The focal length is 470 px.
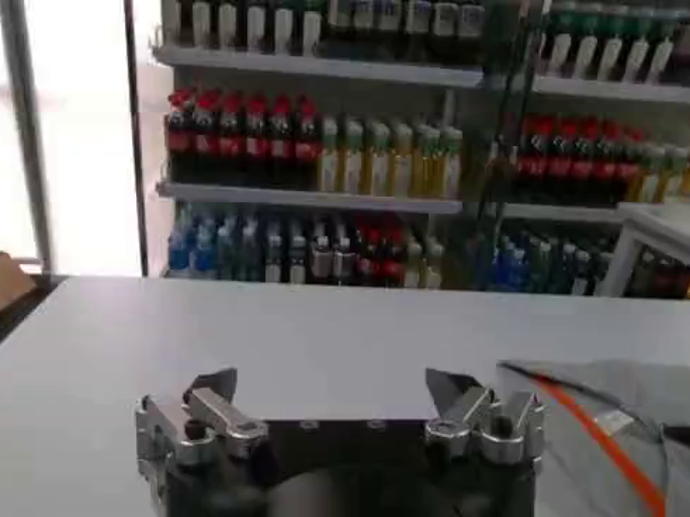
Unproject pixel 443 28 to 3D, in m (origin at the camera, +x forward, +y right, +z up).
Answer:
(1.292, 0.265, 0.626)

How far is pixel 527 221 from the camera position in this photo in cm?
169.4

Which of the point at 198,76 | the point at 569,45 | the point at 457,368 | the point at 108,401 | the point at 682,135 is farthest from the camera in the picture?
the point at 682,135

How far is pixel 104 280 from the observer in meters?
0.584

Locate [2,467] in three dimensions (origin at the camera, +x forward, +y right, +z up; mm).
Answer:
(308, -245, -150)

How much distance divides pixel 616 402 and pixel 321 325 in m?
0.298

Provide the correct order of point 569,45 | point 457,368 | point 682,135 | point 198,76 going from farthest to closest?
point 682,135
point 198,76
point 569,45
point 457,368

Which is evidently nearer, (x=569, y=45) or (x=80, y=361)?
(x=80, y=361)

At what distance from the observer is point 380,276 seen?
1.477m

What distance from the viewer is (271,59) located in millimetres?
1230

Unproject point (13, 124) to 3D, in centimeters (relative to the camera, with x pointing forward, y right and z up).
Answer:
(177.3, -134.8, 54.7)

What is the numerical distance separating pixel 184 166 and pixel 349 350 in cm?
101.4

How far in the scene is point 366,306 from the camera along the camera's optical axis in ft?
1.950

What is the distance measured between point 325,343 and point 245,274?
0.960 m

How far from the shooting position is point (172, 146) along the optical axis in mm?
1281

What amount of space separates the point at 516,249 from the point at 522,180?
8.84 inches

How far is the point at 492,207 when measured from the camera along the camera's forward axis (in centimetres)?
132.4

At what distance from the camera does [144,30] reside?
4.067ft

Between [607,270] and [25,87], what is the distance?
7.187ft

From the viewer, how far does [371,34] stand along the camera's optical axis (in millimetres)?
1282

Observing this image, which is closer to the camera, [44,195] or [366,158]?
[366,158]

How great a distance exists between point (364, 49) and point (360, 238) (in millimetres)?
541

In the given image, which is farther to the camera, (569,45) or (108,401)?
(569,45)
